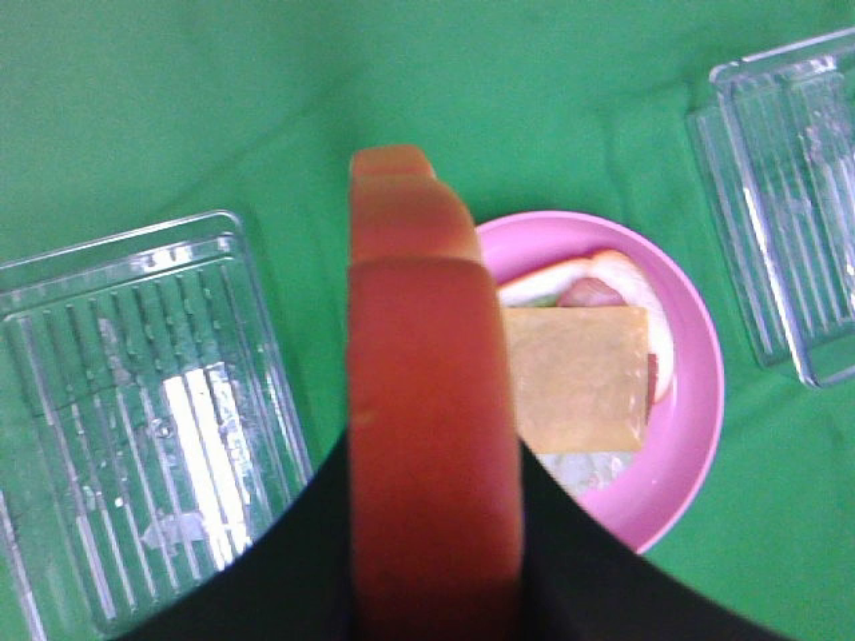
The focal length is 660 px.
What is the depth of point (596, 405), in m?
0.365
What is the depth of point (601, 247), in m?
0.382
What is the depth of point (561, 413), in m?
0.362
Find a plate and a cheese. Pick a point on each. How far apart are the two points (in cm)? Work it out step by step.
Plate: pixel (643, 504), depth ≈ 38.9 cm
Cheese: pixel (577, 357), depth ≈ 36.5 cm
Gap across the image ≈ 9.8 cm
Depth gap = 38.9 - 36.5 = 2.4 cm
Straight-line distance = sqrt(gap across the image^2 + depth gap^2) = sqrt(9.8^2 + 2.4^2) = 10.1 cm
